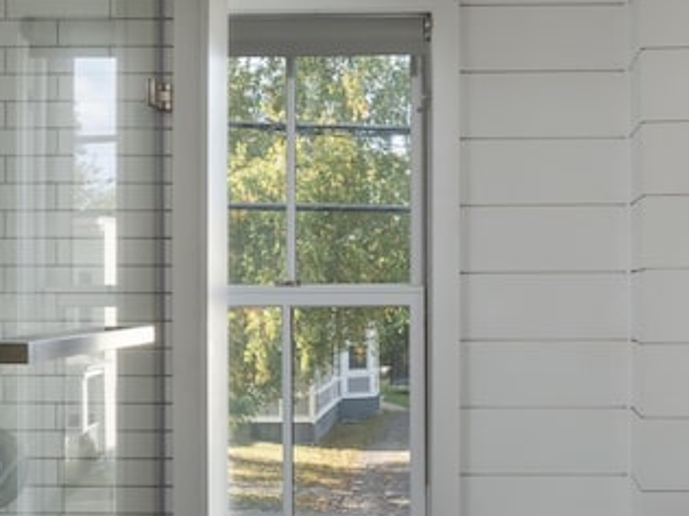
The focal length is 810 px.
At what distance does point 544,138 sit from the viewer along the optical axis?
2.09 m

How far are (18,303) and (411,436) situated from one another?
3.63ft

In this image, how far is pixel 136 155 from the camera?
177 cm

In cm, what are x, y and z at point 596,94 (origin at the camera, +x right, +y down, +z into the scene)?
(66, -43, 208)

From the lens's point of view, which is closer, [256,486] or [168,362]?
[168,362]

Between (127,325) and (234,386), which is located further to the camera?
(234,386)

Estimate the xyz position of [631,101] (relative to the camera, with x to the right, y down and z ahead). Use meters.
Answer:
(0.74, -0.41, 2.04)

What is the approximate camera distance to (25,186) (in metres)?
1.47

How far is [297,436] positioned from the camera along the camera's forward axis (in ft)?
7.31

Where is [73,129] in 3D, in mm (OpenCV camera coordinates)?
(-487, -234, 1594)

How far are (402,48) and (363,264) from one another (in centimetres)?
58

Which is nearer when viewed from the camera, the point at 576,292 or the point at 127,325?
the point at 127,325

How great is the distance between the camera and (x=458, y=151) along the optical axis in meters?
2.11

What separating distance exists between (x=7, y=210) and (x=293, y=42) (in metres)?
1.03

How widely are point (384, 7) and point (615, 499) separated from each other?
1.42 metres

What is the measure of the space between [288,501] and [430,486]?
0.39 meters

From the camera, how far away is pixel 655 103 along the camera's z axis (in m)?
1.86

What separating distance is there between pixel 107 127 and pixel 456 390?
1035 millimetres

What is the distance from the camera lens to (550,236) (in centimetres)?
208

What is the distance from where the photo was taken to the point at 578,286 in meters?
2.06

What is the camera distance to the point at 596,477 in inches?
80.2
